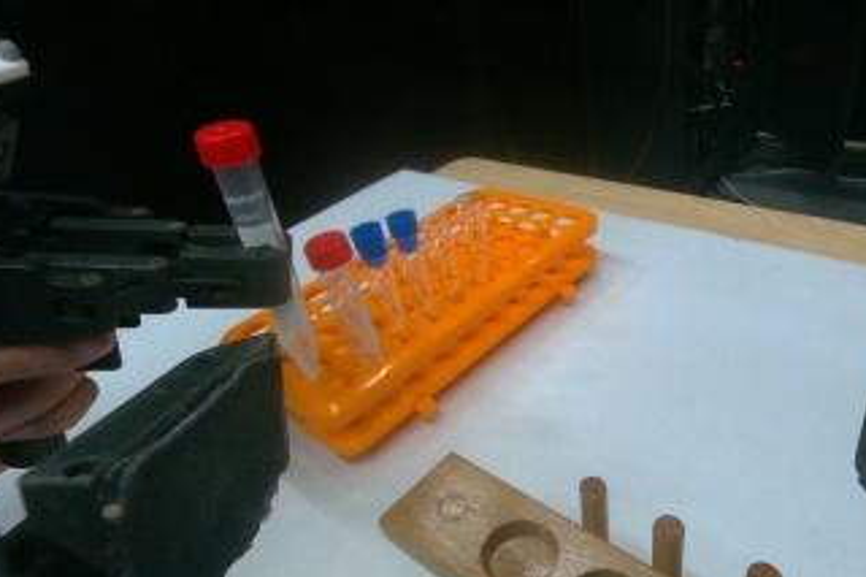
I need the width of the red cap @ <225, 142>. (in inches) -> The red cap @ <225, 142> has a width of 0.8 inches.
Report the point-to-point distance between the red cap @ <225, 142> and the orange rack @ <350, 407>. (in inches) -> The estimated distance from the orange rack @ <350, 407> to the red cap @ <225, 142> is 5.5 inches.
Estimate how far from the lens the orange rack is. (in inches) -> Looking through the camera, the orange rack is about 11.7 inches away.
